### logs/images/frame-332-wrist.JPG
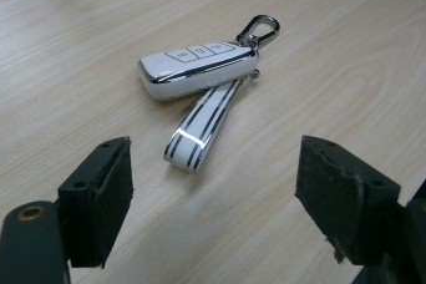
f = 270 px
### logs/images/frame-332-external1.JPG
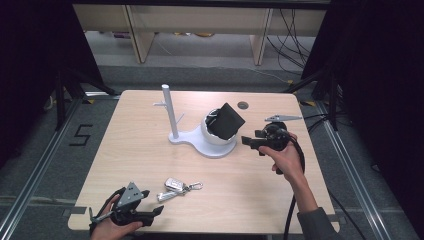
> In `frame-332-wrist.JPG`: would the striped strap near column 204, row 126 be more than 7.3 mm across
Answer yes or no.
Yes
